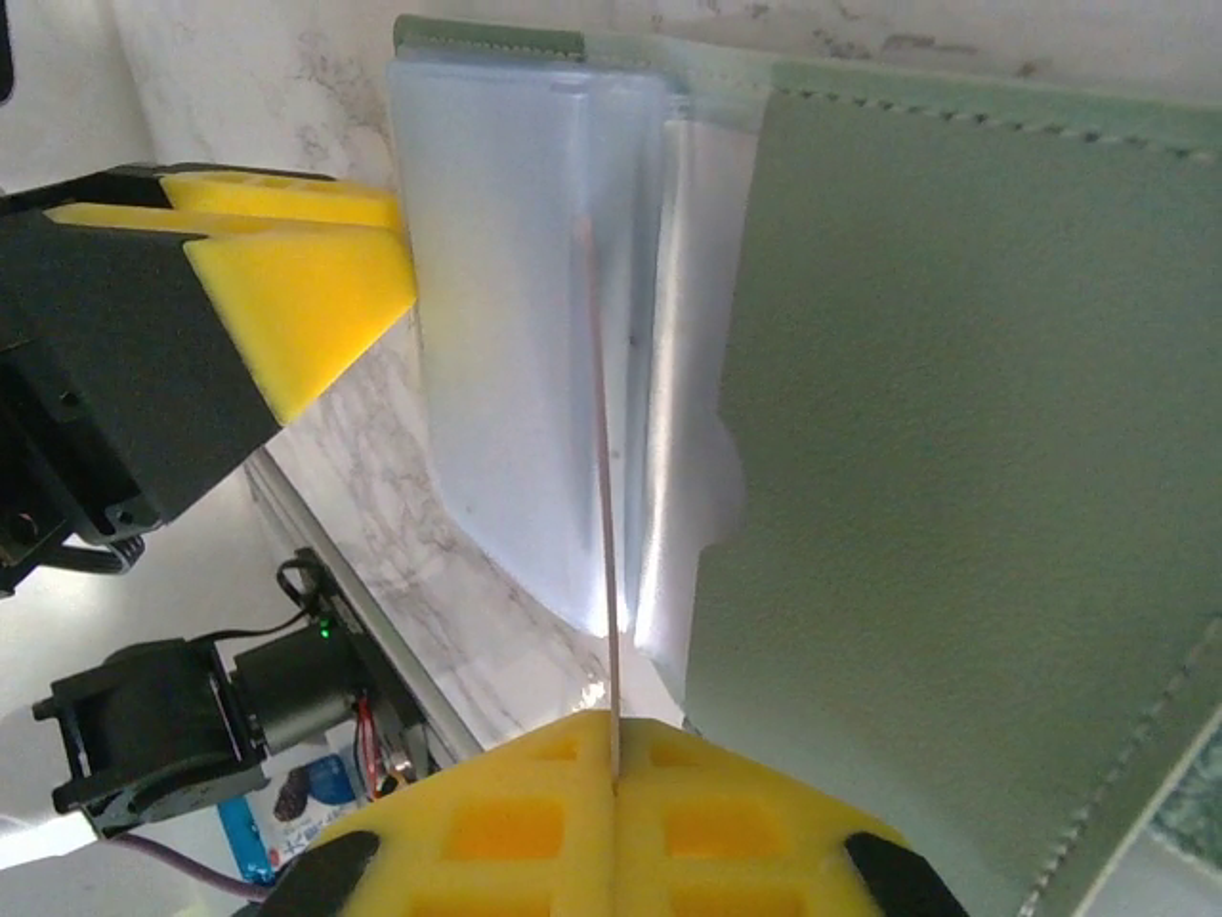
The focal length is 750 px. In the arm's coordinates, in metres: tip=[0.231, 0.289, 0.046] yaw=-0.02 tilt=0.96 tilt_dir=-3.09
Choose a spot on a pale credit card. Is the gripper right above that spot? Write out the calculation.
Pale credit card: at (608, 554)
Spot straight below the gripper: (779, 663)
Error right in the picture ≈ -0.027 m
Error up in the picture ≈ 0.007 m
Picture right, in the arm's axes = (cos(yaw), sin(yaw)) = (cos(-0.02), sin(-0.02)) = (1.000, -0.020)
Picture up, in the arm's axes = (-sin(yaw), cos(yaw)) = (0.020, 1.000)
Move = error right × picture right + error up × picture up = -0.027 × (1.000, -0.020) + 0.007 × (0.020, 1.000) = (-0.027, 0.008) m
New position = tip + move = (0.231, 0.289) + (-0.027, 0.008) = (0.204, 0.297) m
Length of the move = √((-0.027)² + 0.008²) = 0.028 m
Lined up (within 0.02 m)? 0.028 ≥ 0.02, so no
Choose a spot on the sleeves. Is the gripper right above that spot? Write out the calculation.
Sleeves: at (516, 325)
Spot straight below the gripper: (779, 663)
Error right in the picture ≈ -0.054 m
Error up in the picture ≈ 0.038 m
Picture right, in the arm's axes = (cos(yaw), sin(yaw)) = (cos(-0.02), sin(-0.02)) = (1.000, -0.020)
Picture up, in the arm's axes = (-sin(yaw), cos(yaw)) = (0.020, 1.000)
Move = error right × picture right + error up × picture up = -0.054 × (1.000, -0.020) + 0.038 × (0.020, 1.000) = (-0.053, 0.039) m
New position = tip + move = (0.231, 0.289) + (-0.053, 0.039) = (0.178, 0.328) m
Length of the move = √((-0.053)² + 0.039²) = 0.066 m
Lined up (within 0.02 m)? 0.066 ≥ 0.02, so no
